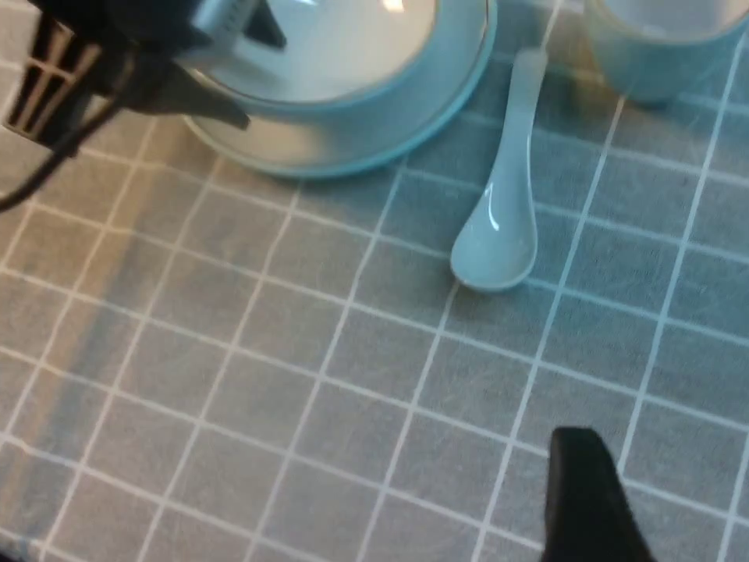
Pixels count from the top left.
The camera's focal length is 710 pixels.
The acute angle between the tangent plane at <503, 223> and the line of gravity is 78°.
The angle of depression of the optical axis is 69°.
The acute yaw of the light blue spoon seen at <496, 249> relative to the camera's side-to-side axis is 71°.
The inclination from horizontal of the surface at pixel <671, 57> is 80°.
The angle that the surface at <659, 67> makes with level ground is 79°.
